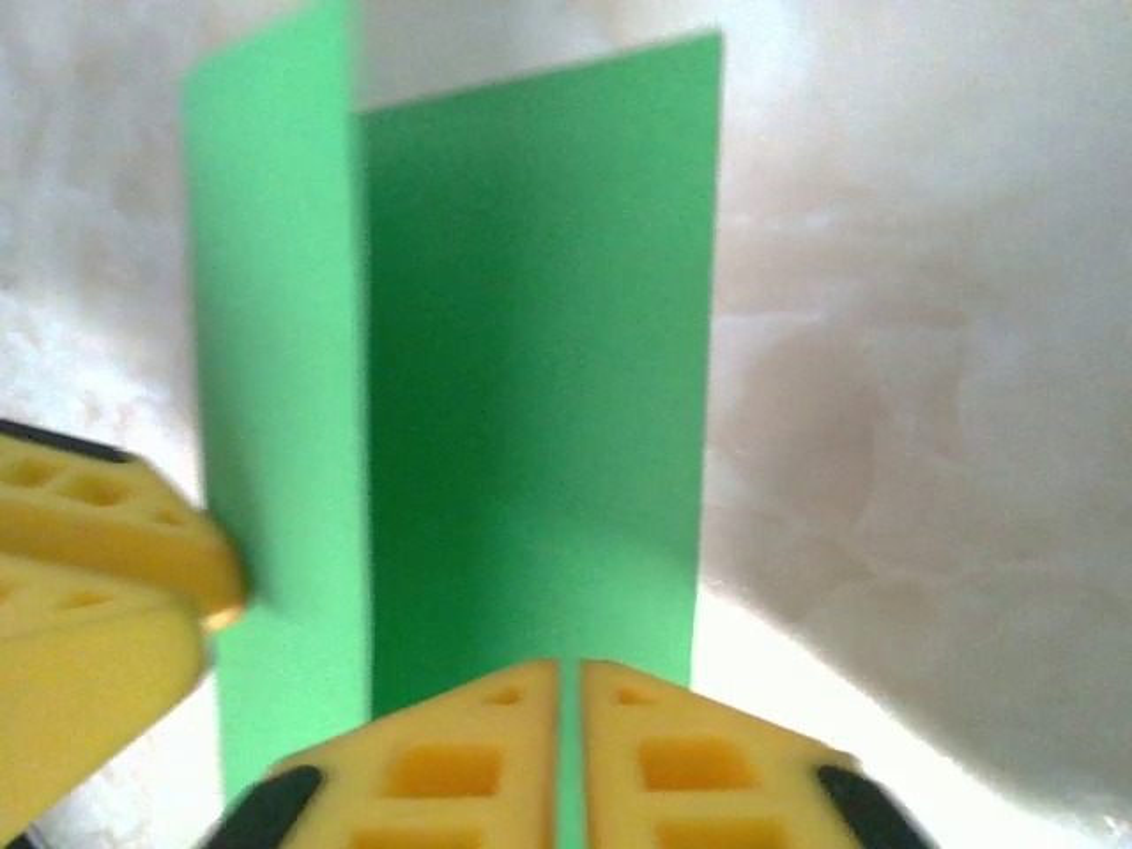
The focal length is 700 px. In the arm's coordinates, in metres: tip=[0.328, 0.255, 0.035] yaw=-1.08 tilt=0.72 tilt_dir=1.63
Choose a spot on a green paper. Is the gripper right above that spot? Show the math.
Green paper: at (543, 204)
Where the gripper would land: (669, 626)
Offset right in the image: about -0.025 m
Offset up in the image: about 0.069 m
Image right, in the arm's axes = (cos(yaw), sin(yaw)) = (cos(-1.08), sin(-1.08)) = (0.471, -0.882)
Image up, in the arm's axes = (-sin(yaw), cos(yaw)) = (0.882, 0.471)
Move = offset right * image right + offset up * image up = -0.025 * (0.471, -0.882) + 0.069 * (0.882, 0.471) = (0.049, 0.055) m
Goal = tip + move = (0.328, 0.255) + (0.049, 0.055) = (0.377, 0.310) m
Length of the move = sqrt(0.049^2 + 0.055^2) = 0.074 m
Lined up (within 0.02 m)? 0.074 >= 0.02, so no
